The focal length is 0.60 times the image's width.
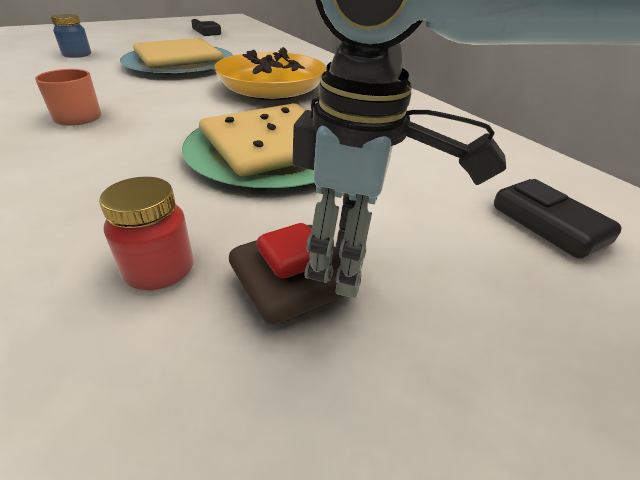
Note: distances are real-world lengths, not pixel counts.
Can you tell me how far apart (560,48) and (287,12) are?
86.23 inches

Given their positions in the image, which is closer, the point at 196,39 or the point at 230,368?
the point at 230,368

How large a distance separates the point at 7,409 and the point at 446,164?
644 mm

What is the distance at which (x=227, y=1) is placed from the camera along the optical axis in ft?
9.93

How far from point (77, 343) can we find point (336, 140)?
303 millimetres

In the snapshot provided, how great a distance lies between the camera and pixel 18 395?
0.32 m

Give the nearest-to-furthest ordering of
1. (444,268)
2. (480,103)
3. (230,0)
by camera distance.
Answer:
(444,268), (480,103), (230,0)

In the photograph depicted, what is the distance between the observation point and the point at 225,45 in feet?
4.23

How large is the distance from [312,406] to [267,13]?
3.55 meters

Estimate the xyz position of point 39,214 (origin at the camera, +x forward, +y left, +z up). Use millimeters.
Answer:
(519, 372, 34)

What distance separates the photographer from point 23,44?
3.986ft

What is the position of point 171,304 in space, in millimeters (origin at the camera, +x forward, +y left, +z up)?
(403, 153, -66)

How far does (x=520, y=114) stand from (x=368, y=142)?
244.2cm

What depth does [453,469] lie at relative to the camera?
287 millimetres

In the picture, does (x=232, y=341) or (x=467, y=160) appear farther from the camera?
(x=232, y=341)

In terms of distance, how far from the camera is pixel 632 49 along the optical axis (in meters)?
1.76

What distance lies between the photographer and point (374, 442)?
301mm

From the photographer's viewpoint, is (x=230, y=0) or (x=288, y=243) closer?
(x=288, y=243)

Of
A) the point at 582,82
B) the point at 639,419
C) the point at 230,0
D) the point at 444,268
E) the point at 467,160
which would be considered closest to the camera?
the point at 467,160

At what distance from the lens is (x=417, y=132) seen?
27.4 centimetres

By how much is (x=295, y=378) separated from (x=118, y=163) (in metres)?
0.49

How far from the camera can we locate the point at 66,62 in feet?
3.53

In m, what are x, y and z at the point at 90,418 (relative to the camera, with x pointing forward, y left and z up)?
(0.308, 0.181, -0.140)
